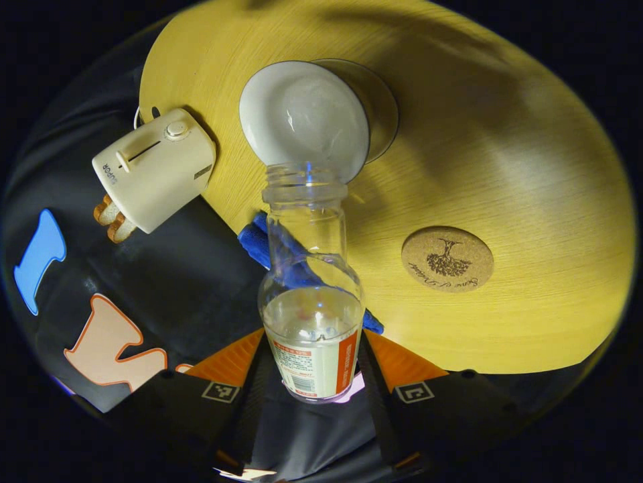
**Question:** From the camera's viewpoint, is the round cork coaster closer in than the spot at (x=461, y=349)?
**Answer:** Yep.

